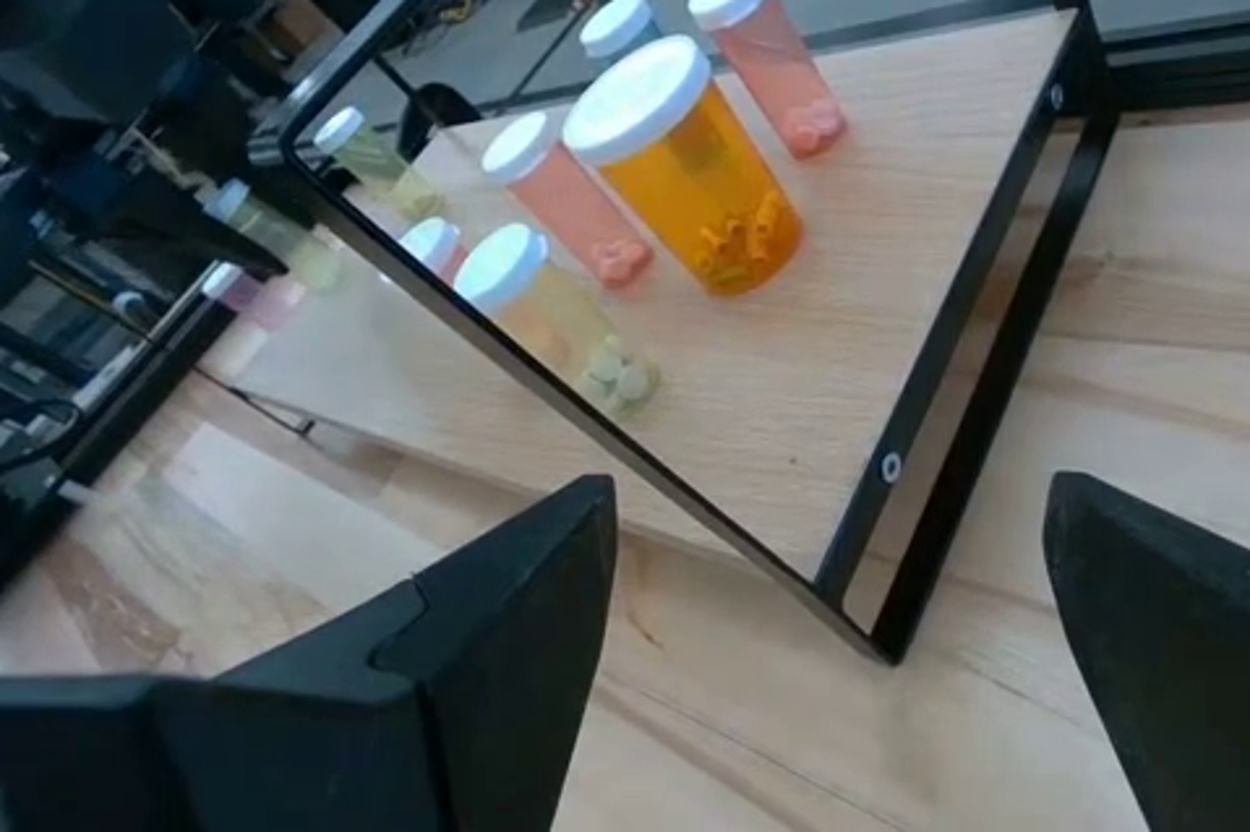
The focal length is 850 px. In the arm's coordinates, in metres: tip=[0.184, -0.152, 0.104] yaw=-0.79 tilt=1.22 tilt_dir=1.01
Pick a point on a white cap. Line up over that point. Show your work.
White cap: at (645, 92)
Where the gripper would land: (1078, 785)
Offset right in the picture ≈ -0.037 m
Offset up in the picture ≈ 0.143 m
Picture right, in the arm's axes = (cos(yaw), sin(yaw)) = (cos(-0.79), sin(-0.79)) = (0.704, -0.710)
Picture up, in the arm's axes = (-sin(yaw), cos(yaw)) = (0.710, 0.704)
Move = offset right × picture right + offset up × picture up = -0.037 × (0.704, -0.710) + 0.143 × (0.710, 0.704) = (0.075, 0.127) m
Goal = tip + move = (0.184, -0.152) + (0.075, 0.127) = (0.259, -0.025) m
Distance to move = √(0.075² + 0.127²) = 0.147 m
Lined up to begin with (within 0.02 m)? 0.147 ≥ 0.02, so no
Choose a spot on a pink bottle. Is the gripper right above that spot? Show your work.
Pink bottle: at (737, 9)
Where the gripper would land: (1078, 785)
Offset right in the picture ≈ -0.014 m
Offset up in the picture ≈ 0.184 m
Picture right, in the arm's axes = (cos(yaw), sin(yaw)) = (cos(-0.79), sin(-0.79)) = (0.704, -0.710)
Picture up, in the arm's axes = (-sin(yaw), cos(yaw)) = (0.710, 0.704)
Move = offset right × picture right + offset up × picture up = -0.014 × (0.704, -0.710) + 0.184 × (0.710, 0.704) = (0.121, 0.139) m
Goal = tip + move = (0.184, -0.152) + (0.121, 0.139) = (0.305, -0.013) m
Distance to move = √(0.121² + 0.139²) = 0.184 m
Lined up (within 0.02 m)? 0.184 ≥ 0.02, so no
